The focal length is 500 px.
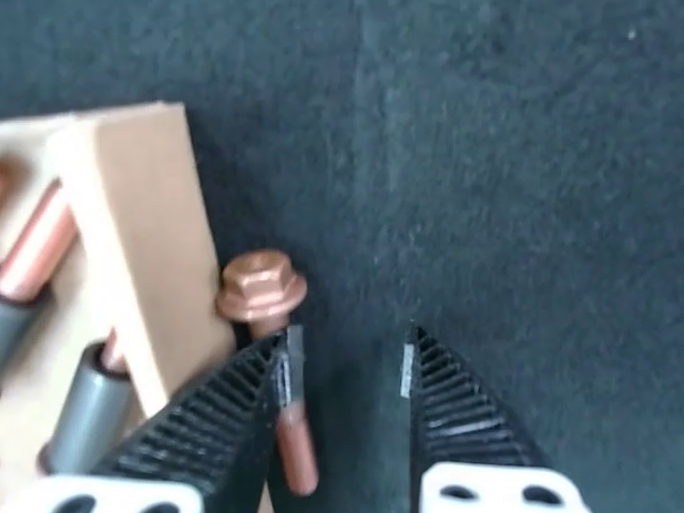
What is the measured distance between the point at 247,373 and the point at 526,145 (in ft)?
0.27

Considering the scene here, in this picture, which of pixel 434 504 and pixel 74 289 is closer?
pixel 434 504

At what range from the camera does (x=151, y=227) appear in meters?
0.11

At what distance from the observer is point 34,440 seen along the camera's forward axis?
168mm

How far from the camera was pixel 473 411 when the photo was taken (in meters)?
0.09

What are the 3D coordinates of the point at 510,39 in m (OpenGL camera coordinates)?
(0.037, 0.047, -0.110)

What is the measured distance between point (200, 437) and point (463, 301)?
7.9 centimetres

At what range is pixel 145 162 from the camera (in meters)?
0.11

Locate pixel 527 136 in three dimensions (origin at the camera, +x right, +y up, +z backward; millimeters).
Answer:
(43, 28, -118)

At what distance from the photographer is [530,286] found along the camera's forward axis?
134mm

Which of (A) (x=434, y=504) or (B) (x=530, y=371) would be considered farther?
(B) (x=530, y=371)

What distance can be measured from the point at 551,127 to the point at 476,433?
0.07 metres

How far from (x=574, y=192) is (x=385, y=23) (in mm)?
60

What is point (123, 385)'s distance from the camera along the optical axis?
5.14 inches

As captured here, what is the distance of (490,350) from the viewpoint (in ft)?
0.47

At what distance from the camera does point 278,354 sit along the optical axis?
4.67 inches

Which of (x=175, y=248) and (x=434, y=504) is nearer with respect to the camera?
(x=434, y=504)

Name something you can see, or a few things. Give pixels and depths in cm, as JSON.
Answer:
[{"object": "cardboard box", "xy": [133, 221], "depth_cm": 10.4}]
